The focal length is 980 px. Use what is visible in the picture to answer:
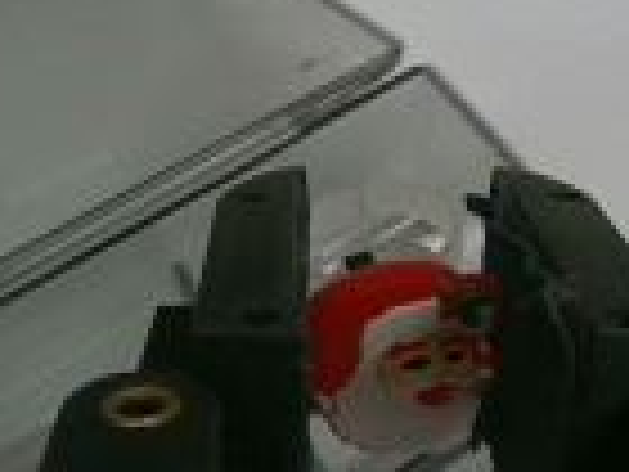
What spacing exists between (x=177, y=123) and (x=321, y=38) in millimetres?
46

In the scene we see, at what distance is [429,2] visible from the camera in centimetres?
26.7

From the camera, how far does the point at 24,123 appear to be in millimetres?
244

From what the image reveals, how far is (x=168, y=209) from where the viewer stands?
0.606 ft

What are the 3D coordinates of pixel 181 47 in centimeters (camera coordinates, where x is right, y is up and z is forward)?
(-3.5, 5.0, 25.6)

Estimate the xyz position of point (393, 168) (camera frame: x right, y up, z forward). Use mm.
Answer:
(18, 15, 223)

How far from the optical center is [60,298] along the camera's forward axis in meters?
0.185

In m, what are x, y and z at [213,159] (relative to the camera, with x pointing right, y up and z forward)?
(-0.020, 0.015, 0.188)

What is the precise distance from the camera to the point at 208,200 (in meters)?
0.188

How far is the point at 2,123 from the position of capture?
0.244m

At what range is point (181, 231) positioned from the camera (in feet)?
0.630

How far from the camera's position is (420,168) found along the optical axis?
219 millimetres

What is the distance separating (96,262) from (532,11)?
14.6 cm

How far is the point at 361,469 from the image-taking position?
0.200 m
